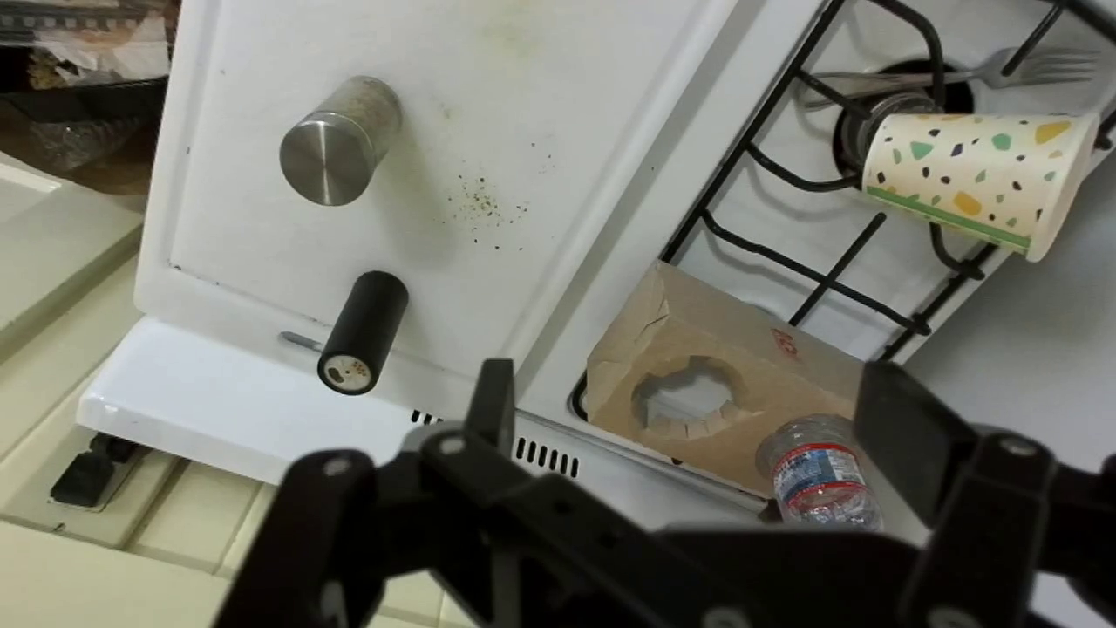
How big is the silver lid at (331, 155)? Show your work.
Real size ≈ 4.7 cm
Edge pixels: (296, 191), (360, 127)
Size in pixels = √((360 - 296)² + (191 - 127)²) = 91 px
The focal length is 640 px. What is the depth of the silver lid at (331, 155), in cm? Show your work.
Depth = focal length × real size / size in pixels = 640 × 4.7 / 91 = 33.1 cm
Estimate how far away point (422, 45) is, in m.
0.381
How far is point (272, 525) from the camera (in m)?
0.093
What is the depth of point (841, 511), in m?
0.426
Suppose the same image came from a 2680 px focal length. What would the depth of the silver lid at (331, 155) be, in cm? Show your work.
Depth = focal length × real size / size in pixels = 2680 × 4.7 / 91 = 138.4 cm
